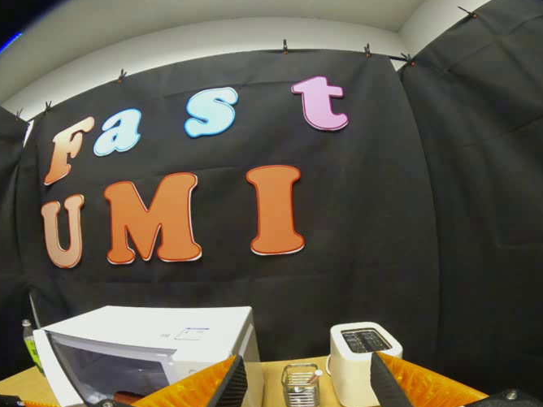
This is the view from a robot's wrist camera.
[INFO] estimated 3D distance, the point at (332, 184) to the toaster @ (362, 361): 565mm.
[INFO] range the point at (360, 171) to the point at (241, 173): 368mm.
[INFO] the point at (465, 257) z distance from camera: 609mm.
[INFO] farther object (the point at (210, 371) | the point at (143, 179)): The point at (143, 179).
